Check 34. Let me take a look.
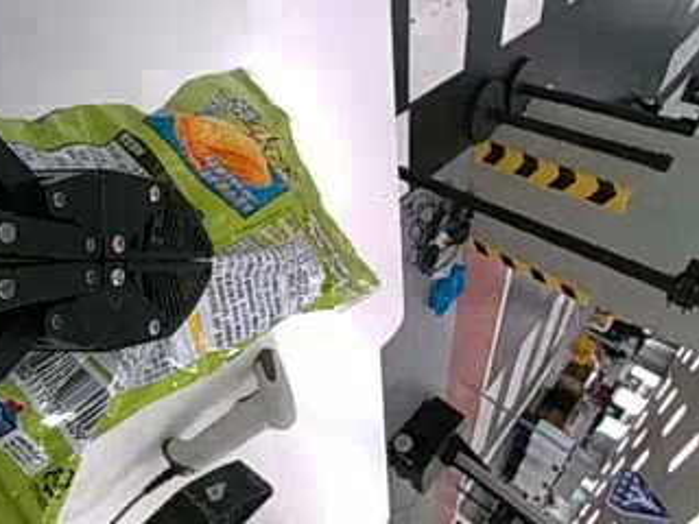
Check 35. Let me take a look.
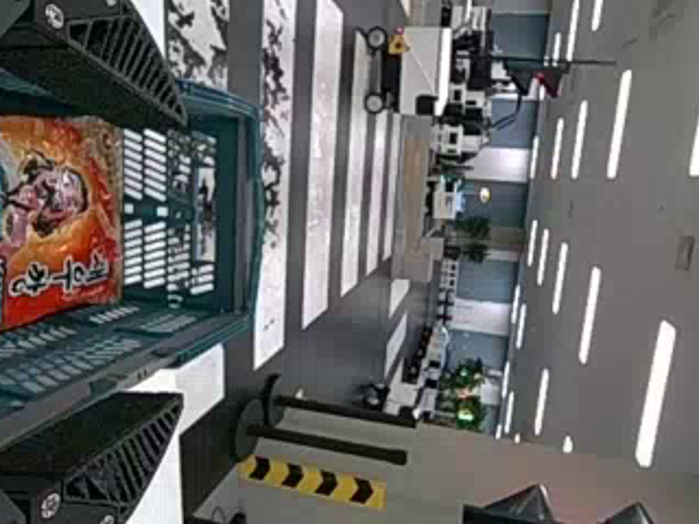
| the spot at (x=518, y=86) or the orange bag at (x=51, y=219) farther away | spot at (x=518, y=86) |
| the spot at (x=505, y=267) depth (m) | 13.54 |
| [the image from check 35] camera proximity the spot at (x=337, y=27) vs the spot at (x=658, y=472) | spot at (x=658, y=472) |
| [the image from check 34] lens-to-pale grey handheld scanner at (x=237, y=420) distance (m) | 0.53 |
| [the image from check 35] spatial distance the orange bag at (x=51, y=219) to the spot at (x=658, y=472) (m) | 3.32 |
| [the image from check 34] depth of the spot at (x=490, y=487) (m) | 3.43 |
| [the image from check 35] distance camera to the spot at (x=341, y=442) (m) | 2.42 |
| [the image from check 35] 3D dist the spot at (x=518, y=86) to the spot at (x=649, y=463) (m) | 4.43 |
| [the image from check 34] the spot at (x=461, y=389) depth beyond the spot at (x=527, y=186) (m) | 2.25 |
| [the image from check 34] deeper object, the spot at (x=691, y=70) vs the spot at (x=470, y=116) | spot at (x=691, y=70) |
